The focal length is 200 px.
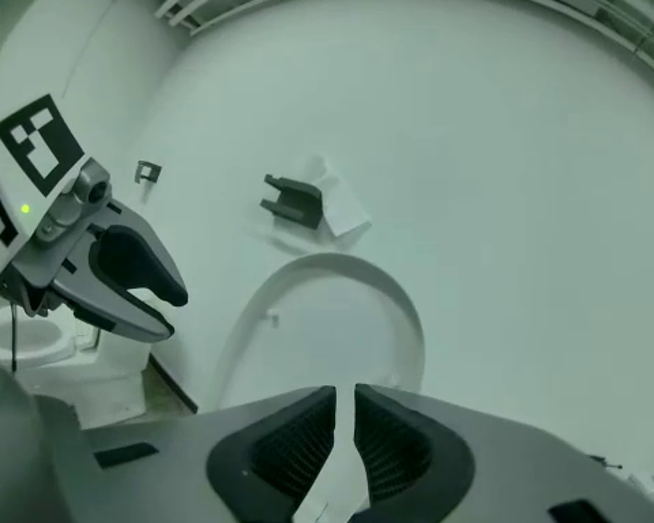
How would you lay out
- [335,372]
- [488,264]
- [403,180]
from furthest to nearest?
[403,180]
[488,264]
[335,372]

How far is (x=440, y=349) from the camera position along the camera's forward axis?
43.4 centimetres

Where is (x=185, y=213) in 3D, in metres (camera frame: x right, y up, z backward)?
(-0.643, 0.229, -0.863)

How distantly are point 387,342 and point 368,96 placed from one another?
721 millimetres

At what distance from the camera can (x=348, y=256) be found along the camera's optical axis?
1.162 feet

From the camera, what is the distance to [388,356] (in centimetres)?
31.3

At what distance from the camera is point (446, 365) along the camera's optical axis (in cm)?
42.3

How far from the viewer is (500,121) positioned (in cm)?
41.4

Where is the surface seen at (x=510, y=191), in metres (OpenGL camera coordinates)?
(0.453, 0.190, -0.399)

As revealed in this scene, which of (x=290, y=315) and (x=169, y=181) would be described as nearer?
(x=290, y=315)

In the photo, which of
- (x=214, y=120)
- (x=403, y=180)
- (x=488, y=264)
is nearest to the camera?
(x=488, y=264)

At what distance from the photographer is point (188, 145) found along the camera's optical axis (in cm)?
93.9

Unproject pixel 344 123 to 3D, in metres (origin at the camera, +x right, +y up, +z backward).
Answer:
(0.045, 0.437, -0.597)

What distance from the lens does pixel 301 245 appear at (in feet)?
1.992

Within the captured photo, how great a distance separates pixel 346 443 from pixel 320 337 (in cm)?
20.7

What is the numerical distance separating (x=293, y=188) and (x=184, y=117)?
1150mm

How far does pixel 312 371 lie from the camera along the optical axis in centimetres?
35.7

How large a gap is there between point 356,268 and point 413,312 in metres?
0.123

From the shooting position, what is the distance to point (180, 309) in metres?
0.834

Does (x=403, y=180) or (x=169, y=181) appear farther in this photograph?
(x=169, y=181)

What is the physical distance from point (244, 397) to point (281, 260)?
0.384 meters

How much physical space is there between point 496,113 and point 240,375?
3.136ft

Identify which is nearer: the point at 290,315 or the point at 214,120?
the point at 290,315
